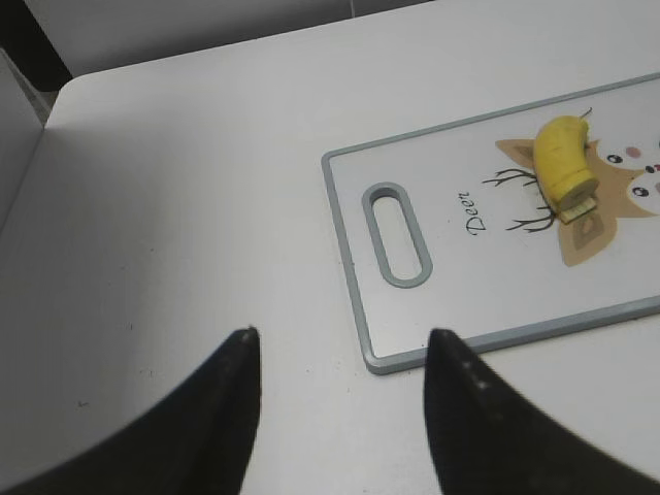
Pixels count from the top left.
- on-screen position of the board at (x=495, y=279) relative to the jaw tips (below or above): above
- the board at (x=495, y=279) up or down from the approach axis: down
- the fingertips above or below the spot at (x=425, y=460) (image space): above
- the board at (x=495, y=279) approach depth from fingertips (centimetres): 23.1
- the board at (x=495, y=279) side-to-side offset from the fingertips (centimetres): right 11.4
